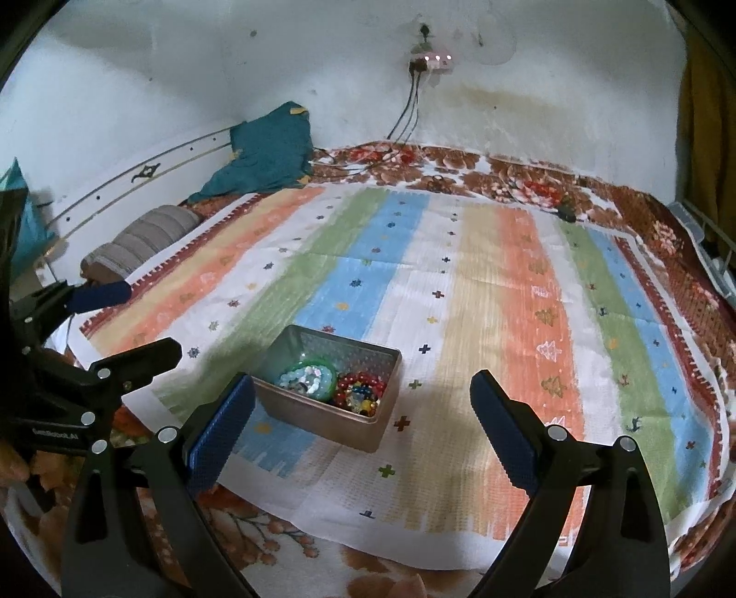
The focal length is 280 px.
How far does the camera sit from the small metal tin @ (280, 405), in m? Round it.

~0.27 meters.

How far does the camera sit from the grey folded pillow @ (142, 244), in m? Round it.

~0.60 meters.

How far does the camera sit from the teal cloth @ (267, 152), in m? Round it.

~0.98 meters.

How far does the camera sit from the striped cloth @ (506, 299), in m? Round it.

~0.43 meters.

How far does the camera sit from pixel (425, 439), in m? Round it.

~0.27 meters.

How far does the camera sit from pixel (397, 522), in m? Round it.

~0.19 meters.

